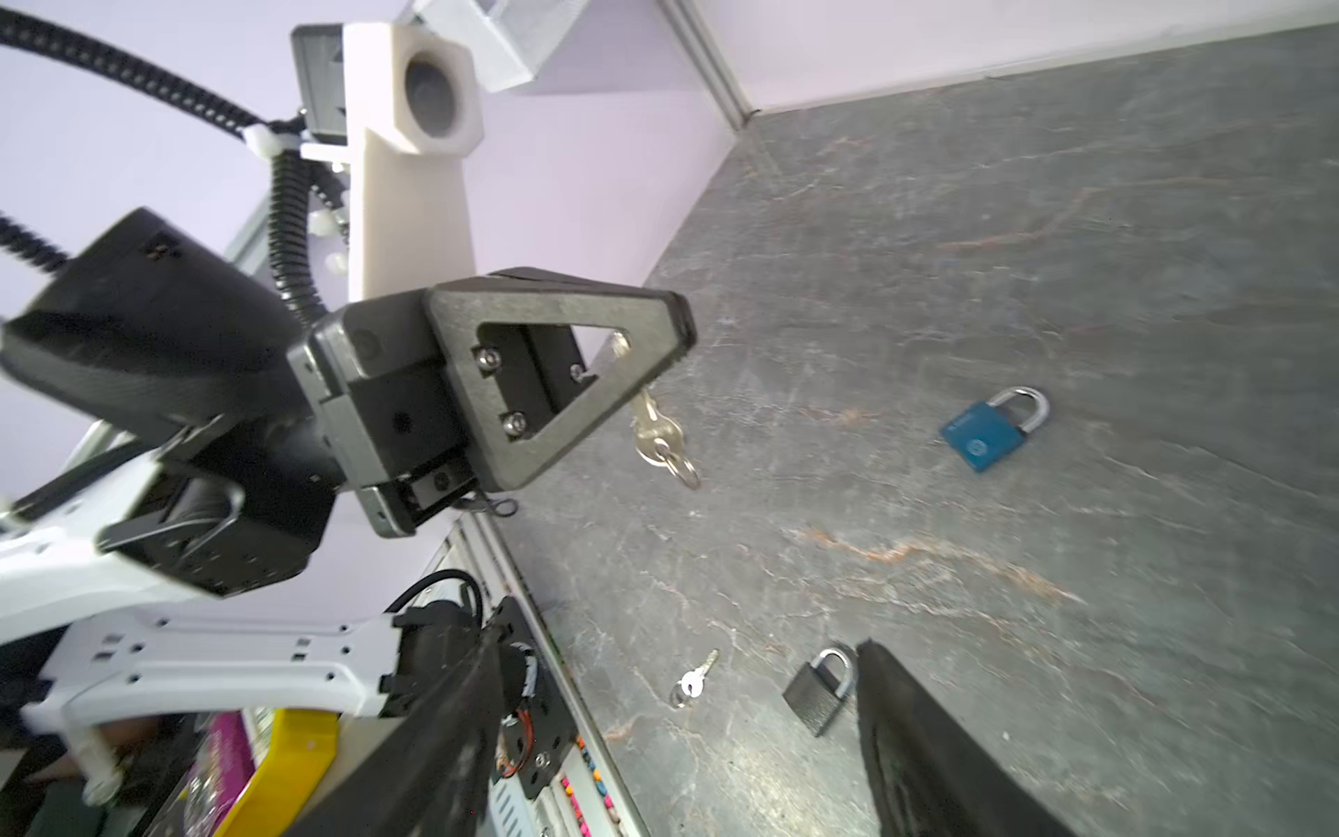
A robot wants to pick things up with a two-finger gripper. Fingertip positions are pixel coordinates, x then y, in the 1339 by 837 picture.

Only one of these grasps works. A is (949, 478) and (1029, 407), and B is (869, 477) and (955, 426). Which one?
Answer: A

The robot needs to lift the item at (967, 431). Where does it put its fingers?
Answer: [[942, 461], [1027, 408]]

